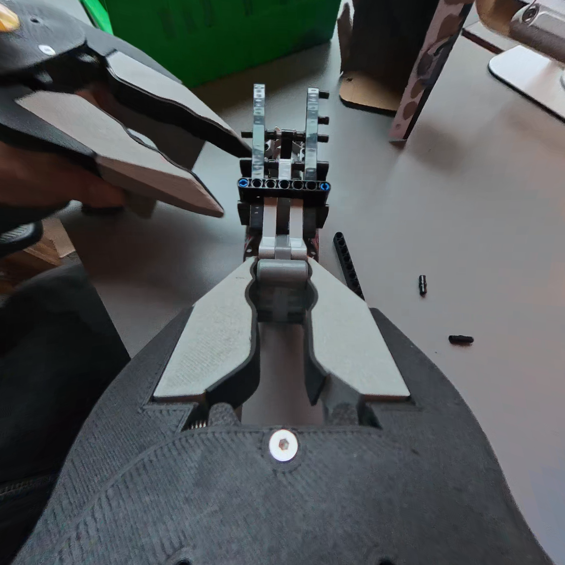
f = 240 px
<question>Is pixel <118, 175> further back in the scene than pixel <522, 354>?</question>
<answer>No.</answer>
<question>Is pixel <192, 280> further back in the scene than pixel <244, 412>?</question>
<answer>Yes.</answer>
<question>Is pixel <385, 246> further back in the scene than pixel <267, 357>?</question>
<answer>Yes.</answer>
<question>Roughly how far is pixel <118, 175> from pixel <267, 357> in the actual scene? (in m)</question>
<answer>0.146</answer>
<question>Find the distance between pixel <189, 238> and the camera. (in m)</question>
<answer>0.218</answer>
<question>Using depth, how far is pixel <192, 280> from pixel <244, 412>? (in m)</question>
<answer>0.111</answer>
